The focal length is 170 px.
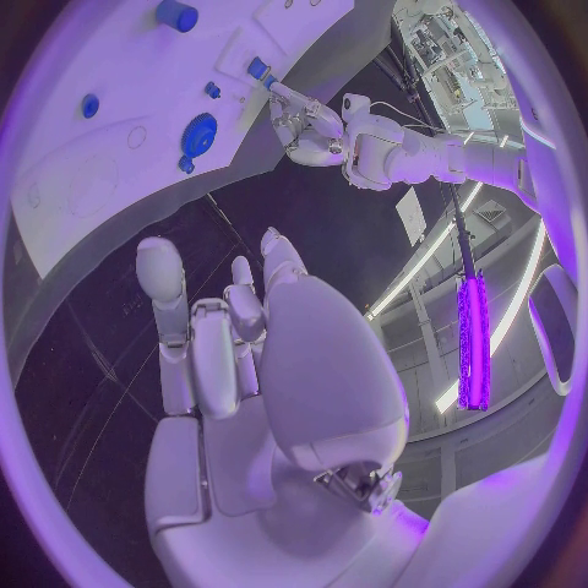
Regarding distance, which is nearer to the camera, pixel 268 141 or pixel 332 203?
pixel 268 141

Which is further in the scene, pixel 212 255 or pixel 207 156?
pixel 212 255

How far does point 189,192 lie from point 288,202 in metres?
0.745

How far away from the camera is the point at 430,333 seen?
1841 millimetres

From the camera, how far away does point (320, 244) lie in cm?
106.4

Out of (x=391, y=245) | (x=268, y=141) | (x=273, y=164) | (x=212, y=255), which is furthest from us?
(x=391, y=245)

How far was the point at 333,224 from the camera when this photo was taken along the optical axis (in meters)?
1.018

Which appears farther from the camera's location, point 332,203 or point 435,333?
point 435,333

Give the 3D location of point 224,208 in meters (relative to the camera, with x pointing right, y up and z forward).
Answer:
(-0.394, 0.416, 0.928)

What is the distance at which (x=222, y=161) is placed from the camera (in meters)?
0.312

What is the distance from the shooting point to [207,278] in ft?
2.674

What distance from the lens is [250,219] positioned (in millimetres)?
983

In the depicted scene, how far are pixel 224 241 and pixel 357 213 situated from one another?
84.8 cm

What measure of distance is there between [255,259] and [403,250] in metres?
1.100

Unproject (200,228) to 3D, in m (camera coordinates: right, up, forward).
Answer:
(-0.482, 0.282, 0.802)

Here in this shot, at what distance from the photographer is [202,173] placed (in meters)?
0.283

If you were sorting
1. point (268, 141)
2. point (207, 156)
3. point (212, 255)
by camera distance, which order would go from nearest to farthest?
point (207, 156)
point (268, 141)
point (212, 255)

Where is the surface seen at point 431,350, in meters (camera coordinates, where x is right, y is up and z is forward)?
(1.991, -0.647, 1.742)

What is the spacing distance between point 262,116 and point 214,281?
2.324 ft

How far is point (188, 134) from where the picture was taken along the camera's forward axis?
0.160 m

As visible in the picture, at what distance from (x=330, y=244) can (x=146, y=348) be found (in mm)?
1116

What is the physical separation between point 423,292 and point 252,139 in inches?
147.39

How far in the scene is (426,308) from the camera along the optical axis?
2.385m
